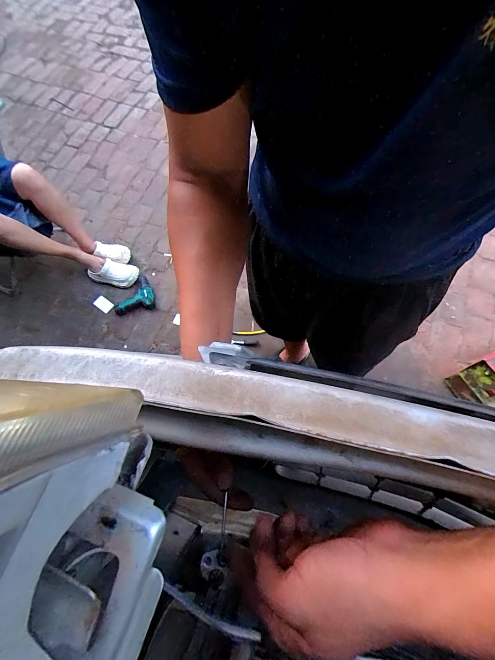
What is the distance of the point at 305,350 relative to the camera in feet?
4.205

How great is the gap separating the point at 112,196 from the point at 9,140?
28.71 inches

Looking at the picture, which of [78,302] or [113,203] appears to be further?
[113,203]

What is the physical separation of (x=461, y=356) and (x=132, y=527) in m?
1.536

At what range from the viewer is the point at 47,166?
1781 millimetres

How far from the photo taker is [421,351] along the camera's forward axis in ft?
4.492

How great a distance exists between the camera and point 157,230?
1678mm

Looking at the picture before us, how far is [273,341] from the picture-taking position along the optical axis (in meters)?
1.332

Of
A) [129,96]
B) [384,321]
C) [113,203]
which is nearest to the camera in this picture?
[384,321]

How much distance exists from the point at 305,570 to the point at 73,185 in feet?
7.061

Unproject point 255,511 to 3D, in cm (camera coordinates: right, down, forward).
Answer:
(0.8, 18.7, 30.4)

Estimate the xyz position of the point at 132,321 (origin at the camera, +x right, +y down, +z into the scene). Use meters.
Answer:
(-0.553, -0.039, 1.417)

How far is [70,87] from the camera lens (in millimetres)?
2084

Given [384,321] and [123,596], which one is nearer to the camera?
[123,596]

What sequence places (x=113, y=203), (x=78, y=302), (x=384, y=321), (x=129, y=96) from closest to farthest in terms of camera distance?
(x=384, y=321)
(x=78, y=302)
(x=113, y=203)
(x=129, y=96)

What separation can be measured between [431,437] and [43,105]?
286.6cm

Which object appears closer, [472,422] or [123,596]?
[123,596]

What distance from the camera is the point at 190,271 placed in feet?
1.184

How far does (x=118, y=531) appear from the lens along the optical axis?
0.318 feet

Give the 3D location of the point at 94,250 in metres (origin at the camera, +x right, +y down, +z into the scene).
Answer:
(-0.769, -0.399, 1.484)

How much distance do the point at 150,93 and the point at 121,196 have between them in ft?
3.003

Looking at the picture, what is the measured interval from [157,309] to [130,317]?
132mm

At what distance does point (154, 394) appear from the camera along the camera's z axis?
182 millimetres
